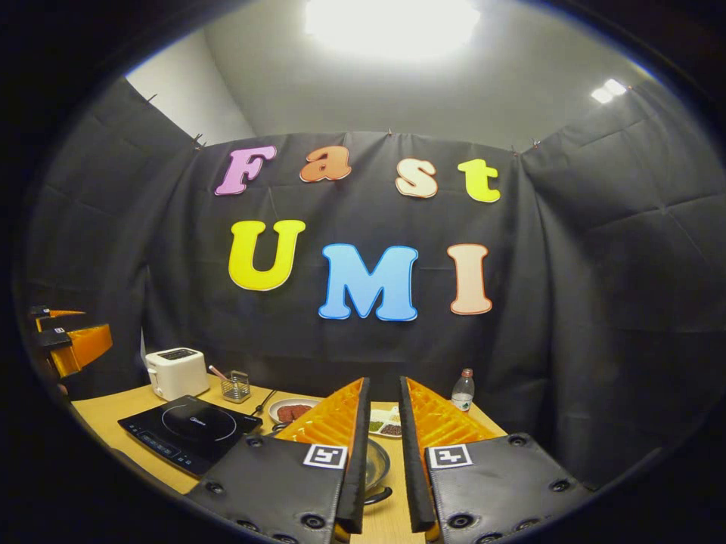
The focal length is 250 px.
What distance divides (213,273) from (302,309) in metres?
0.450

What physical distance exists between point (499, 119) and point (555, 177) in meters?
1.249

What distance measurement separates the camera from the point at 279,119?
1.927 m

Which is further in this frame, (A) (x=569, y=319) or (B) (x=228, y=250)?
(B) (x=228, y=250)

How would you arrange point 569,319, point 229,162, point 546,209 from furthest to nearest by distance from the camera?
point 229,162
point 546,209
point 569,319

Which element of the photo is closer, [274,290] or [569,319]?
[569,319]

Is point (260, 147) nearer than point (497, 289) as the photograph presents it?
No

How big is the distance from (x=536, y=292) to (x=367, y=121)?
2133 millimetres

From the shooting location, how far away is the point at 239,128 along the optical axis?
181.7cm

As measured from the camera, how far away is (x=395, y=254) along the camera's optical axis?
0.890 m

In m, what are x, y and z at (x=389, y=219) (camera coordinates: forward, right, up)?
(0.930, 0.103, 0.234)

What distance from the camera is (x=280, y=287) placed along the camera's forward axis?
890 mm

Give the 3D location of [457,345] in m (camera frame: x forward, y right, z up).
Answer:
(0.810, 0.345, -0.309)

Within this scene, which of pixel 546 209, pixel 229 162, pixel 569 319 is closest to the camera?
pixel 569 319

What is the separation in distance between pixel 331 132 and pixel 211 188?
692 millimetres

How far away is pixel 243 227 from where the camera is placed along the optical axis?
3.118 ft

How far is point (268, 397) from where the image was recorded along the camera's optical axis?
2.249 ft

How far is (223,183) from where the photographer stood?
1.012 meters

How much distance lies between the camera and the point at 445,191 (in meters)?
0.952

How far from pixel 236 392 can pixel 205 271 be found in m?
0.593

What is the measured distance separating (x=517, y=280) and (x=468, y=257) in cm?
22.9

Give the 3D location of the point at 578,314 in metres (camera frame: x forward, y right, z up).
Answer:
(0.559, 0.704, -0.157)

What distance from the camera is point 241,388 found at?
2.162 ft
